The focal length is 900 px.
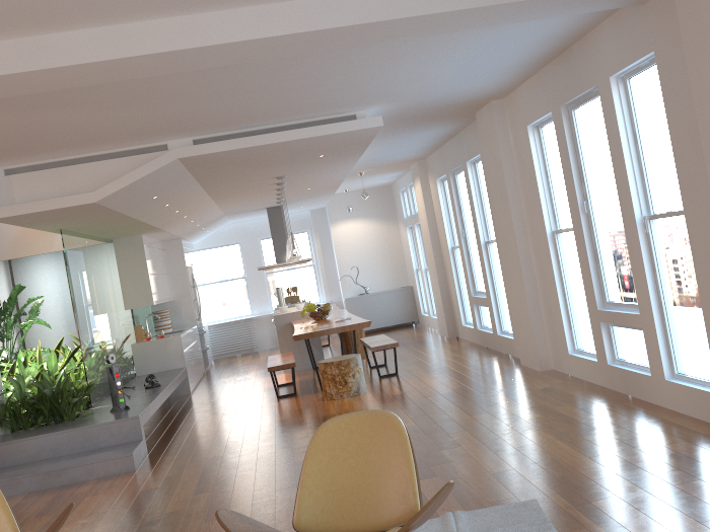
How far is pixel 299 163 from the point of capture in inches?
380

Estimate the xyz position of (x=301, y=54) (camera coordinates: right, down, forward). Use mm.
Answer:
(-307, -1227, 5188)

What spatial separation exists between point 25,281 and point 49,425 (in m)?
4.52

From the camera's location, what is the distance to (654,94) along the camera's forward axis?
18.8 feet

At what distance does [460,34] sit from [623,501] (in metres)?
3.03

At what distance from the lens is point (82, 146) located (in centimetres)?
743

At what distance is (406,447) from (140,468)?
448 cm

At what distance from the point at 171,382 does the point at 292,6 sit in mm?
6886

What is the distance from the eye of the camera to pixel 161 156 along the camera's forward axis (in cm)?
774

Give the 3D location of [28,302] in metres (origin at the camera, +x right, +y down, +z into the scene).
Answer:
(-4.26, 0.47, 12.02)

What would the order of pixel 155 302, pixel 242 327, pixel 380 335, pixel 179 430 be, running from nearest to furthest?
pixel 179 430
pixel 380 335
pixel 155 302
pixel 242 327

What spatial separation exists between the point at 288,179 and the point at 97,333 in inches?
114

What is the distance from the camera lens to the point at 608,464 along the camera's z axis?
5.08 meters

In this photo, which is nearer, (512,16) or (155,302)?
(512,16)

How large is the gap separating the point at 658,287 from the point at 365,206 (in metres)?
11.5

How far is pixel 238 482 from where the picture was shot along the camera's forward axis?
6.42 meters

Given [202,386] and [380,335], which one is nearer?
[380,335]

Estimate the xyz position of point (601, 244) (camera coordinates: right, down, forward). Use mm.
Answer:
(1960, -169, 7051)

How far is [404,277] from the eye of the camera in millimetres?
17379

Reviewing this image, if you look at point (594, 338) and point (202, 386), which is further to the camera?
point (202, 386)

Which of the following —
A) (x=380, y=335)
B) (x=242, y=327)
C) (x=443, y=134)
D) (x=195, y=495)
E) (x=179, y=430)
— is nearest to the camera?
(x=195, y=495)

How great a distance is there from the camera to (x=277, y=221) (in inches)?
593

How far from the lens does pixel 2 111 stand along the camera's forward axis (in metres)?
5.73
